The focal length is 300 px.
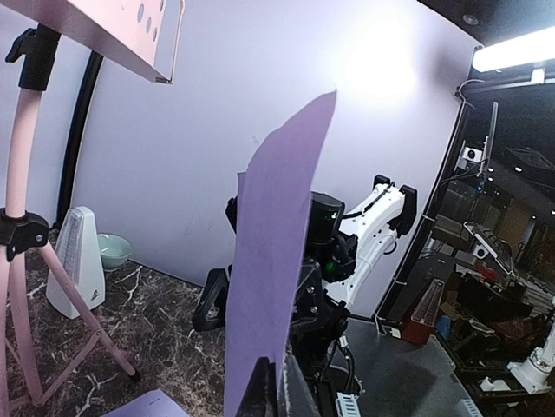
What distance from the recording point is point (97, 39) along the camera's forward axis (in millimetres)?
130

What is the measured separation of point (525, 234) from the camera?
3416 mm

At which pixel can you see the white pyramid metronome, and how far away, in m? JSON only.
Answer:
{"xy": [79, 261], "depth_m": 0.445}

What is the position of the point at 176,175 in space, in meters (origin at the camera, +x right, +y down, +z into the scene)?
(-0.245, -0.088, 0.751)

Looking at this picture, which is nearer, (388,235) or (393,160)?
(388,235)

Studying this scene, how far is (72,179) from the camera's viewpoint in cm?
74.5

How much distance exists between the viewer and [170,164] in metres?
0.744

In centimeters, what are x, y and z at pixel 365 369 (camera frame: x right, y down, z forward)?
(22.1, 37.1, 59.9)

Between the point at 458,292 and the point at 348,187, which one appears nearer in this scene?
the point at 348,187

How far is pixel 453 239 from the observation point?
757mm

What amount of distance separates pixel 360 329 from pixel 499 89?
2.360 feet

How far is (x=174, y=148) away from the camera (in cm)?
73.4

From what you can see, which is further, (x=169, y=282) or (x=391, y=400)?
(x=169, y=282)

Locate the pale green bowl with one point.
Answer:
[114,250]

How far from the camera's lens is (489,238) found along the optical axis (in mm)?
610

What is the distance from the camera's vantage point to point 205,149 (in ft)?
2.408

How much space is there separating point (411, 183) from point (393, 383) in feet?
1.676

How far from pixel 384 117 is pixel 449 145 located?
8.25 inches

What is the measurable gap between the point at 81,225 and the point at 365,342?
718 millimetres
